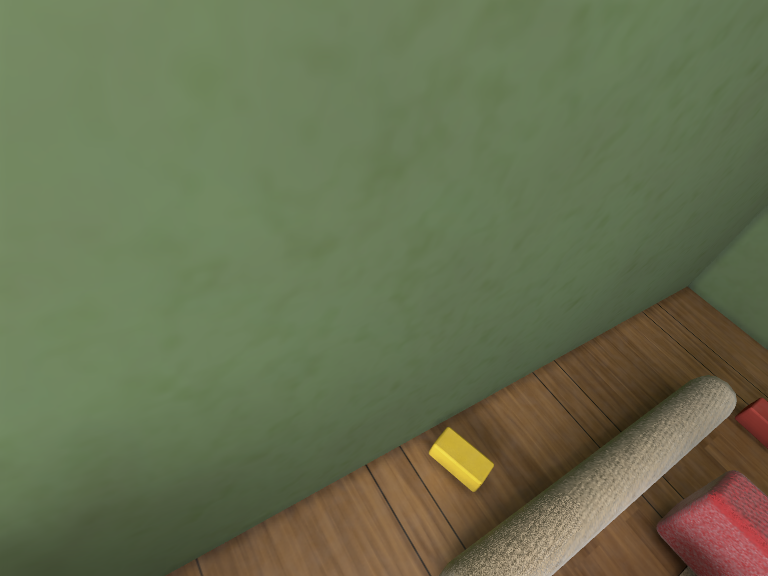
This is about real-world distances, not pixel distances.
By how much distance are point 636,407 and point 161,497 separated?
1828mm

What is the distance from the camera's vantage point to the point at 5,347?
47.9cm

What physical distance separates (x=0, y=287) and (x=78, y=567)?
79.3cm

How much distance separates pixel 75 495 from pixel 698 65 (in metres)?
1.323

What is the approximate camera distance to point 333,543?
137.9 centimetres

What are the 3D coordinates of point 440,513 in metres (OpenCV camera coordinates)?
(0.183, 0.731, 1.497)

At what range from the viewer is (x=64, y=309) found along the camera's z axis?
0.486 m

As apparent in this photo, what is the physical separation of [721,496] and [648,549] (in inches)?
13.33

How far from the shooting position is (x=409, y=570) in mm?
1369

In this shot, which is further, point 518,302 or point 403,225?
point 518,302

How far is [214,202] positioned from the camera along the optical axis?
1.620 feet

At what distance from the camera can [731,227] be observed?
210.8 centimetres

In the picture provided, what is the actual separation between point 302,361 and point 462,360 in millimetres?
630

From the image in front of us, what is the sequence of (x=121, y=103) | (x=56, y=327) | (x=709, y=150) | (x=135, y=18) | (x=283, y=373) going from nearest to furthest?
(x=135, y=18)
(x=121, y=103)
(x=56, y=327)
(x=283, y=373)
(x=709, y=150)

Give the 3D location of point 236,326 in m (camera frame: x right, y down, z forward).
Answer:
(-0.212, 0.055, 0.662)

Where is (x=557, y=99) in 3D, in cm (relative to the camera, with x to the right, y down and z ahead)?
(26.2, -28.5, 69.8)

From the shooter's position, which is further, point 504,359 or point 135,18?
point 504,359

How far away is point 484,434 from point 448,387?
39.8 centimetres

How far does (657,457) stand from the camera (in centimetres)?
155.0

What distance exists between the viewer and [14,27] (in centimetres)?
31.0

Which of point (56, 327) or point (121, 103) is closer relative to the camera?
point (121, 103)

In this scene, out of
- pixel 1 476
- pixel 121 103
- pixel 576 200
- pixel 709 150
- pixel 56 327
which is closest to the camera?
pixel 121 103

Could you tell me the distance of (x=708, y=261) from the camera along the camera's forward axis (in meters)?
2.408
